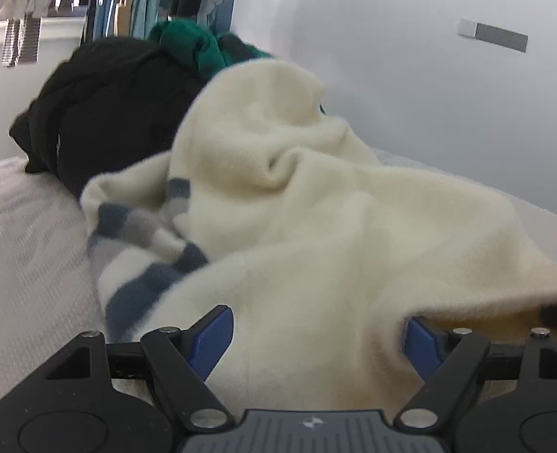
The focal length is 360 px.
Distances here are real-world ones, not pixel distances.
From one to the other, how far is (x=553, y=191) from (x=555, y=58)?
63.7cm

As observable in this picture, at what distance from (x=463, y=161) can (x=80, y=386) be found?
70.14 inches

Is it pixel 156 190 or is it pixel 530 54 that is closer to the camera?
pixel 156 190

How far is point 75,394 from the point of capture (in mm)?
62

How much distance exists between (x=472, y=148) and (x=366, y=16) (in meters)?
0.90

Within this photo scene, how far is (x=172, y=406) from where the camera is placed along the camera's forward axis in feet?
0.21

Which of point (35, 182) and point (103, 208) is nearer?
point (103, 208)

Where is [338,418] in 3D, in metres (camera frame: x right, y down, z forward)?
(0.011, 0.036, 0.059)

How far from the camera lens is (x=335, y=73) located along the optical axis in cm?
183.6

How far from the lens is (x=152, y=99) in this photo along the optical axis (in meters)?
0.49

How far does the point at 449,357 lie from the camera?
0.08 metres

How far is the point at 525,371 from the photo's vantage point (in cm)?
6.5

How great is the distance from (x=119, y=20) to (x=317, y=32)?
3.629 ft

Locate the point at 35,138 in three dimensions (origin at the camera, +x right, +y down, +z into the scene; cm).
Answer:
(-40.6, -14.4, 47.4)

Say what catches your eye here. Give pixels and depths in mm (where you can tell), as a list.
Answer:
- black garment (110,115): 478 mm
- cream fleece garment (315,225)
- white wall (505,96): 1318 mm

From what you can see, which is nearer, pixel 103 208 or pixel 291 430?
pixel 291 430

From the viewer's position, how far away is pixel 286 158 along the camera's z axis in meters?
0.41

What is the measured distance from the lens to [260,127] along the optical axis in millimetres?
446
